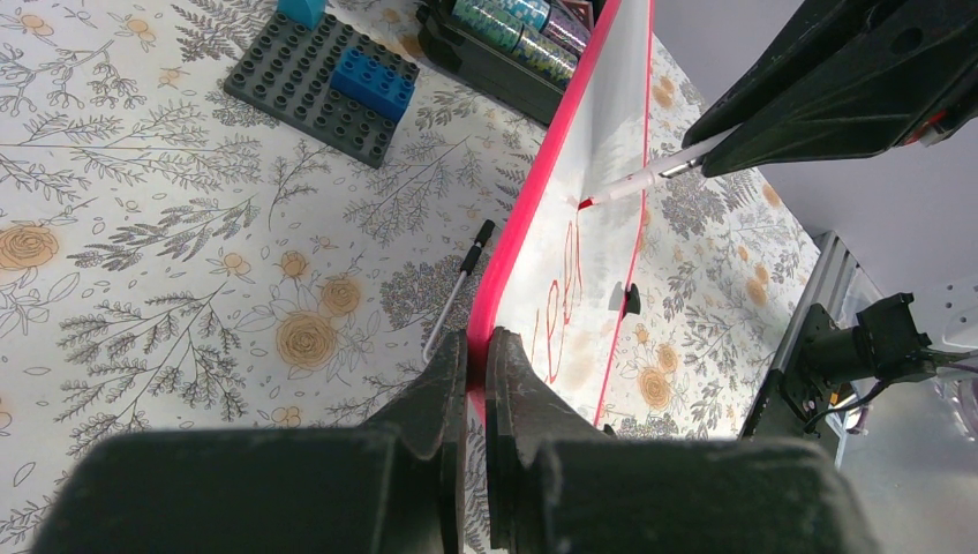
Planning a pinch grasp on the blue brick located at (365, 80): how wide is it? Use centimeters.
About 3.7 cm.

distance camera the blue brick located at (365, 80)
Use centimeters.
It's roughly 40.3 cm from the lens.

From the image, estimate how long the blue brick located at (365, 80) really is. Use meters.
Probably 0.062 m.

